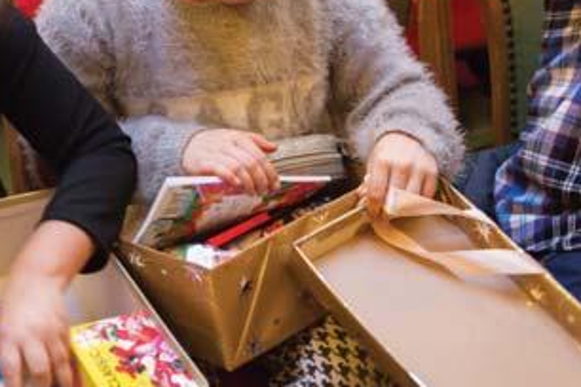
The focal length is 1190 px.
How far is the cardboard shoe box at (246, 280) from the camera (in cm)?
116.4
